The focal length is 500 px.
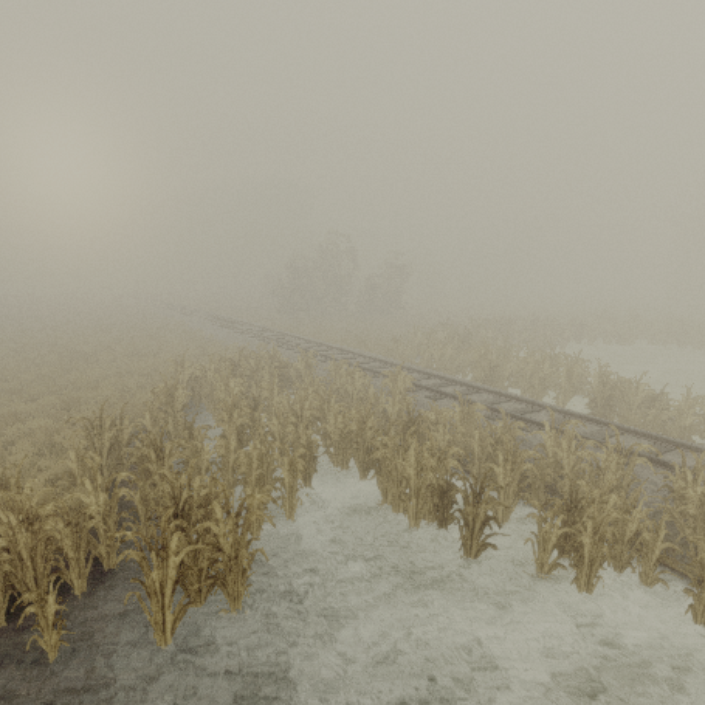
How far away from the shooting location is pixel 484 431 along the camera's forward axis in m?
11.2

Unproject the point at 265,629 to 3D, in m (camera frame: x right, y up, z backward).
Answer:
(-1.22, -3.90, -6.61)

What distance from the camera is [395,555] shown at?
28.2 ft

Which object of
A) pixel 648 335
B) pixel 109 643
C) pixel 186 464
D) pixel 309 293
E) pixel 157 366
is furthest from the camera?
pixel 309 293

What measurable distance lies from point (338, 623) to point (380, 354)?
19.9 metres

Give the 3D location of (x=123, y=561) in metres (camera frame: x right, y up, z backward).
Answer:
(-3.87, -3.55, -7.99)

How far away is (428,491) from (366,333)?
24.4 metres

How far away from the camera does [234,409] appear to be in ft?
41.1

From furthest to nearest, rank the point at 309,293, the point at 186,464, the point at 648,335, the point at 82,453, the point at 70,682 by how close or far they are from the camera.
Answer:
the point at 309,293, the point at 648,335, the point at 186,464, the point at 82,453, the point at 70,682

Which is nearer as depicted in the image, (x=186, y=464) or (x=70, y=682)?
(x=70, y=682)

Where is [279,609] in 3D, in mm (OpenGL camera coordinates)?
(-1082, -3834, -7034)

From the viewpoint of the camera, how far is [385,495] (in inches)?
402

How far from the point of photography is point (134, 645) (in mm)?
6203

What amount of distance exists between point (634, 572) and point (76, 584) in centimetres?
861

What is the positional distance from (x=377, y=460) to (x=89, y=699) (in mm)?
6745

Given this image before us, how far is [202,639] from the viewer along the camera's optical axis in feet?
20.9

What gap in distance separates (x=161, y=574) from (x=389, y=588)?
3585 millimetres

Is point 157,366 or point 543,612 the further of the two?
point 157,366

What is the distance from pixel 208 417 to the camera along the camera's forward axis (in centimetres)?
1603

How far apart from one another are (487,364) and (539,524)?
11930 millimetres

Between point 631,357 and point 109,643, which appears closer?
point 109,643

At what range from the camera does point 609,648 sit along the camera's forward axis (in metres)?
6.61
